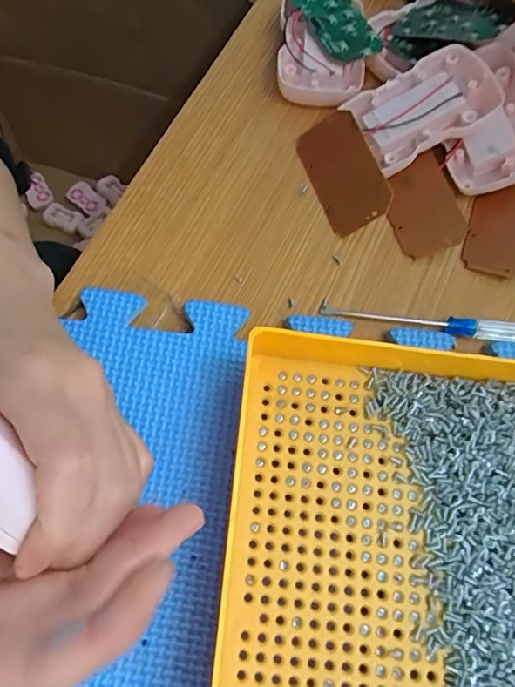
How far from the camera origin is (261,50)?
33.2 centimetres

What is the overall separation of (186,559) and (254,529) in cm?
3.4

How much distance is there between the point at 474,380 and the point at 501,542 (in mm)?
73

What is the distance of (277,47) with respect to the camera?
331 millimetres

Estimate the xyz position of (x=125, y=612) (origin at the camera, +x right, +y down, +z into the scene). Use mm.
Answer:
(-33, 66, 120)

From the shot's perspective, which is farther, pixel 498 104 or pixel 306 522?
pixel 498 104

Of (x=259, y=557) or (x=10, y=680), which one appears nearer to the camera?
(x=10, y=680)

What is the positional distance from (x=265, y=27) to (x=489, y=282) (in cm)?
22.5

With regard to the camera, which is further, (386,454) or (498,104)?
(498,104)

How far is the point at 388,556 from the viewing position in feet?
0.719

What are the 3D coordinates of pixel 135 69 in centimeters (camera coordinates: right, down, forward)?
(-19.5, -43.7, 78.5)

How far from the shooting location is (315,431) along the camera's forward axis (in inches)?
9.25

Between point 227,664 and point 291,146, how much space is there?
280mm

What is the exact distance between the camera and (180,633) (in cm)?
21.0

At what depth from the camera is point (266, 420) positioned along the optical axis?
234 mm

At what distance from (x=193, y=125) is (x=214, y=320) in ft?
0.458

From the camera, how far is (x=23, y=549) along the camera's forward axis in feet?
0.463

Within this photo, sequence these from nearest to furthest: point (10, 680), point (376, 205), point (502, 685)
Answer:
point (10, 680) < point (502, 685) < point (376, 205)

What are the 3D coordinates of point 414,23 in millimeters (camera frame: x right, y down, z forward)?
(103, -211, 334)

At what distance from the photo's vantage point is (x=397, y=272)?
294 millimetres

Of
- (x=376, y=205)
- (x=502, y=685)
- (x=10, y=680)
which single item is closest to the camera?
(x=10, y=680)

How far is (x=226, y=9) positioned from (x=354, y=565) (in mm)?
724

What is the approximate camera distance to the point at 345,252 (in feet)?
0.951
